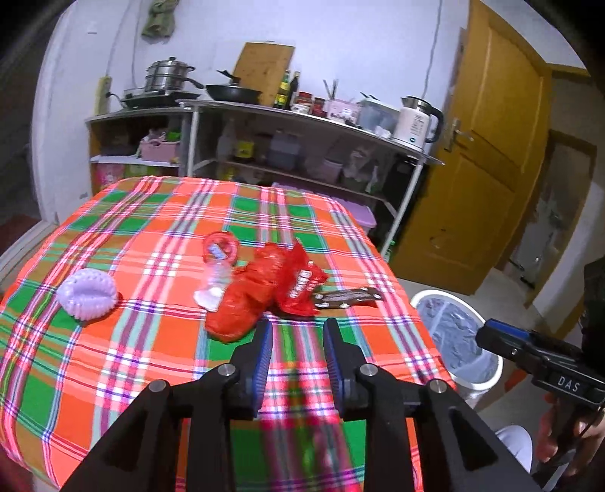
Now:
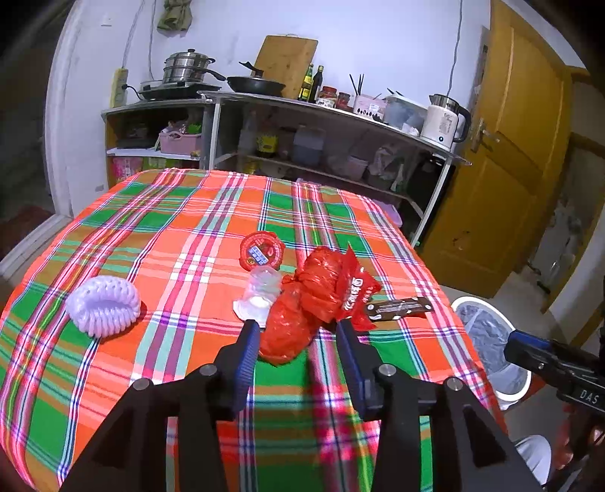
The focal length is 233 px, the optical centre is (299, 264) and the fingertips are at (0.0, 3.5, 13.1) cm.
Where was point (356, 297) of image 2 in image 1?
[303, 286]
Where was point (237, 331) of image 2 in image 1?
[196, 315]
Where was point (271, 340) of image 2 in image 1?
[221, 322]
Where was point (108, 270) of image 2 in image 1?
[92, 267]
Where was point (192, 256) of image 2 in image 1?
[162, 254]
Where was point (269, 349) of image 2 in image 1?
[219, 328]
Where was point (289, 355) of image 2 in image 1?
[236, 334]
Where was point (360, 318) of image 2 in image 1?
[305, 305]
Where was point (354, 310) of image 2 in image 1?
[299, 298]
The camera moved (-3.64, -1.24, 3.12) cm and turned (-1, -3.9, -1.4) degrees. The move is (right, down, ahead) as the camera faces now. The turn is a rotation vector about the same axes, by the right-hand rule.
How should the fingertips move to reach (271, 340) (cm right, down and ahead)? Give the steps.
Match in image 1: (221, 322)
Lens distortion: too large to triangulate
Estimated depth ≈ 16.1 cm
Right of the camera ≈ -2.0 cm
Down from the camera ≈ 5.5 cm
Offset = (right, down, depth) - fingertips = (-2.0, 5.5, 16.1) - (0.0, 3.5, 13.1) = (-2.0, 2.0, 3.0) cm
Between the fingers? no
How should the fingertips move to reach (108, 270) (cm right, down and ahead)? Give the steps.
Match in image 1: (92, 267)
Lens distortion: too large to triangulate
Estimated depth ≈ 19.3 cm
Right of the camera ≈ -21.1 cm
Down from the camera ≈ 0.7 cm
Offset = (right, down, depth) - fingertips = (-21.1, 0.7, 19.3) - (0.0, 3.5, 13.1) = (-21.1, -2.8, 6.2) cm
Between the fingers? no
